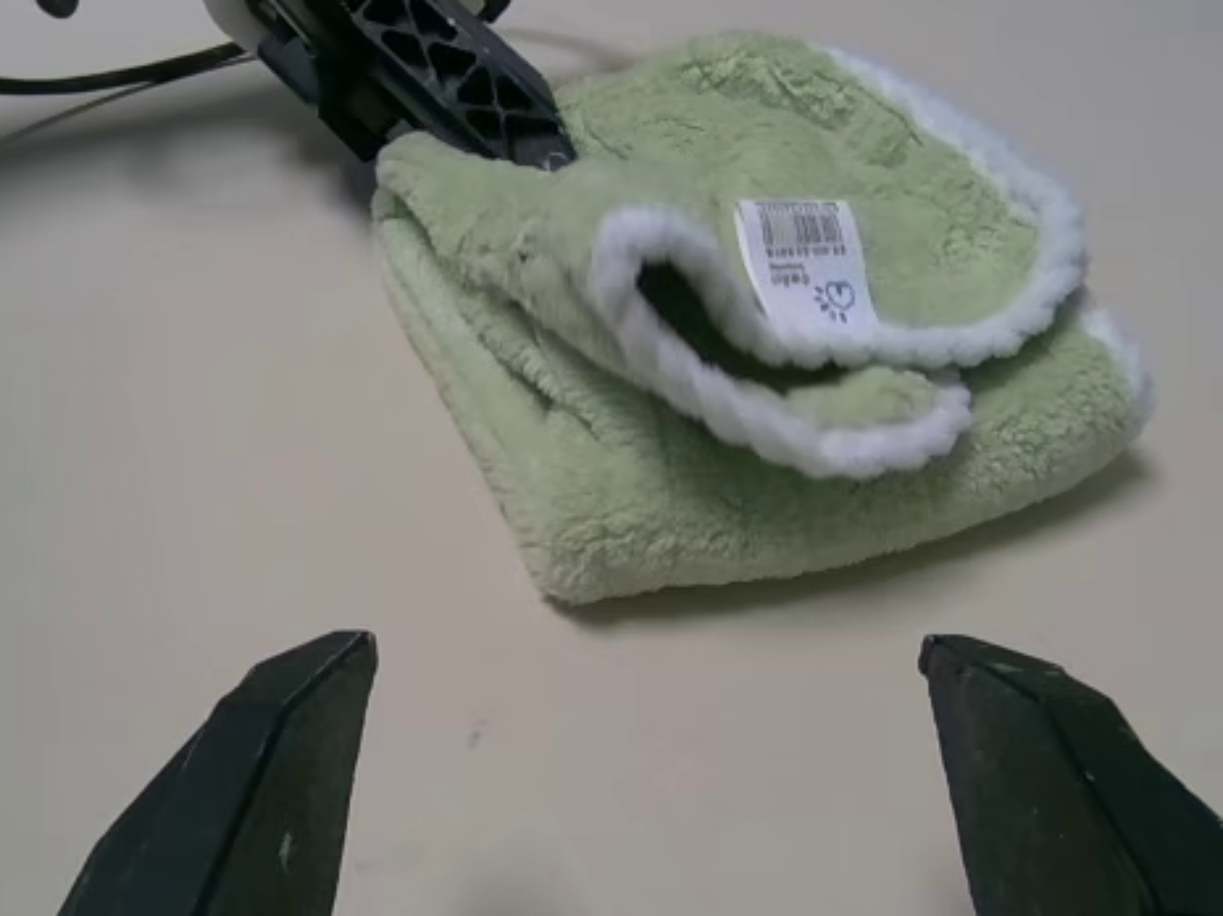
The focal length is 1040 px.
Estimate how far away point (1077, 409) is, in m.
0.19
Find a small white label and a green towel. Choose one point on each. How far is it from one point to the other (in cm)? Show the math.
Small white label: pixel (803, 254), depth ≈ 20.0 cm
Green towel: pixel (674, 430), depth ≈ 19.1 cm
Difference in the image plane ≈ 4.4 cm
Depth difference = 20.0 - 19.1 = 0.9 cm
Total distance = sqrt(difference in the image plane^2 + depth difference^2) = sqrt(4.4^2 + 0.9^2) = 4.5 cm
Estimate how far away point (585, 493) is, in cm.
19.4
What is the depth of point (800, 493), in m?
0.19
